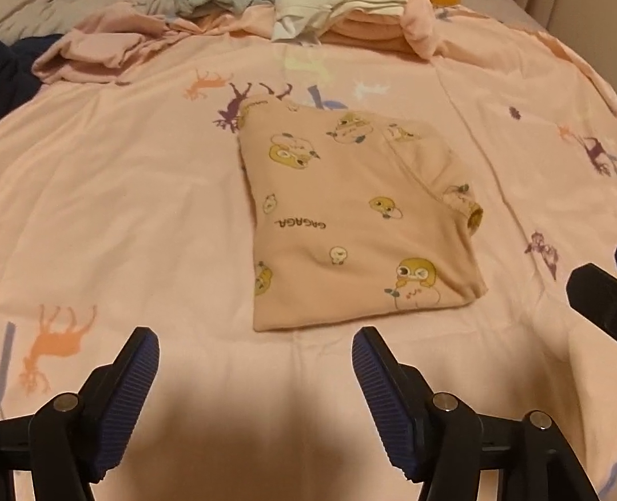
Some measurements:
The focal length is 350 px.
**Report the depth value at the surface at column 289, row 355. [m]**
Roughly 0.222 metres.

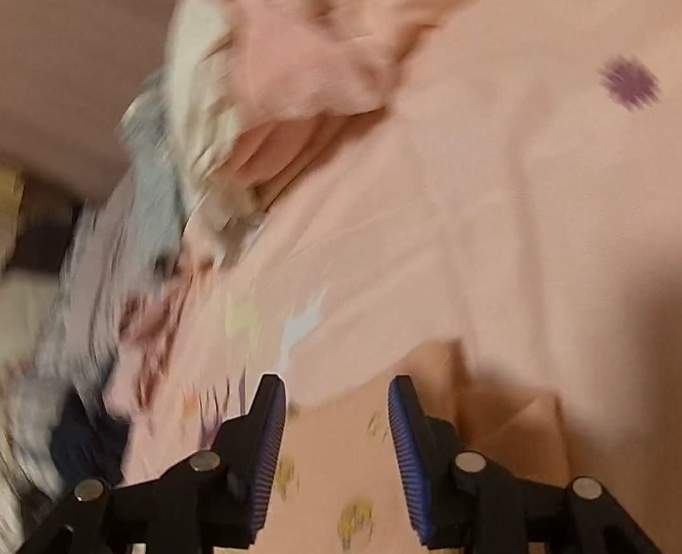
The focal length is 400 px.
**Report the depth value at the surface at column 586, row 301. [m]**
Roughly 0.129 metres.

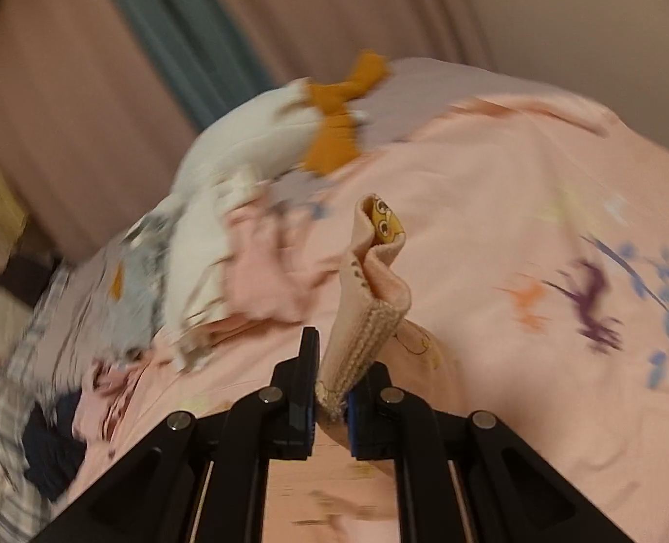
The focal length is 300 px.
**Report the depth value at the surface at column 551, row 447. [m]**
Roughly 0.171 metres.

